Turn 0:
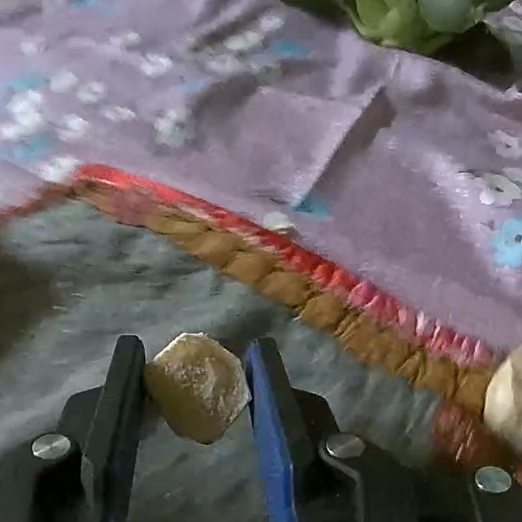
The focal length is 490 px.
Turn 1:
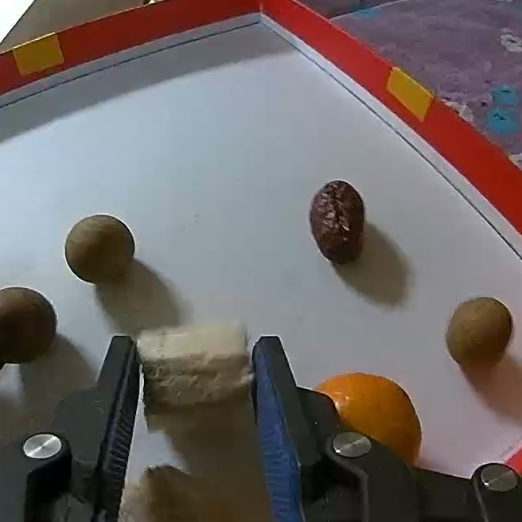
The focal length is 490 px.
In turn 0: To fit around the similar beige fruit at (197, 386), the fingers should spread 2.4 centimeters.
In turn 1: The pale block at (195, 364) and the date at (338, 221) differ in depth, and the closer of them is the pale block.
